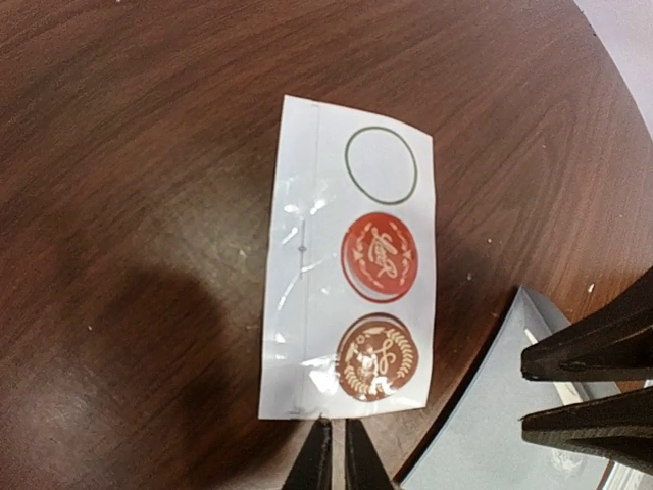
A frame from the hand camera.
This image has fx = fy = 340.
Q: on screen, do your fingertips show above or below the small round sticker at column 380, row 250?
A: Below
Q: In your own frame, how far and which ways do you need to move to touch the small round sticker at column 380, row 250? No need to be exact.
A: Right 1cm / up 4cm / forward 5cm
